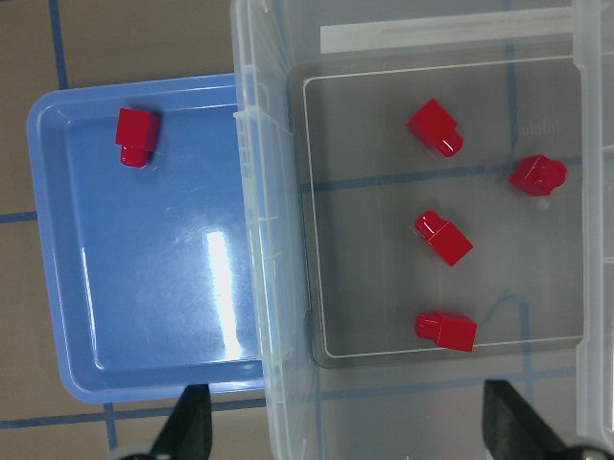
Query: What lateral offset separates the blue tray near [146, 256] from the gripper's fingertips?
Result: That's 20cm to the left.
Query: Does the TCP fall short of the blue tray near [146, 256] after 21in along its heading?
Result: No.
